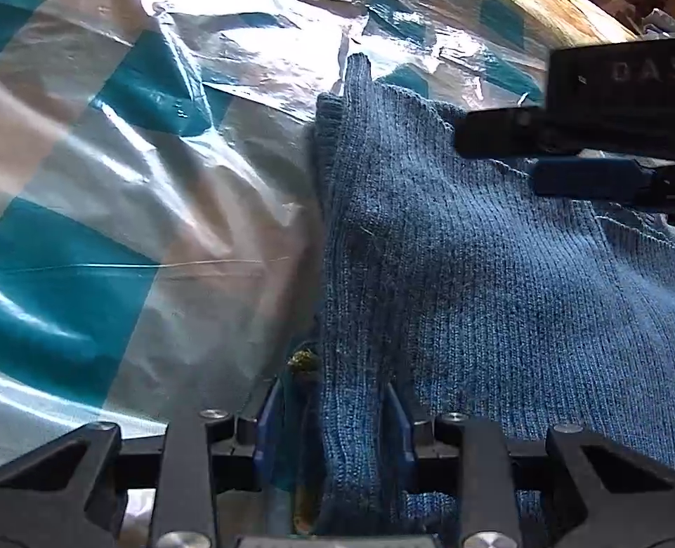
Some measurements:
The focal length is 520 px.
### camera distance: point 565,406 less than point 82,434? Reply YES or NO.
NO

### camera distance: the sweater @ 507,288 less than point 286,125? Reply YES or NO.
YES

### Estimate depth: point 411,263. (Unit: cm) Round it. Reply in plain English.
It's 18 cm away.

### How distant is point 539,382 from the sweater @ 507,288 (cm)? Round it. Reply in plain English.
Straight line: 4 cm.

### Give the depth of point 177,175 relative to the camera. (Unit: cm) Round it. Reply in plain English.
Estimated at 19 cm.

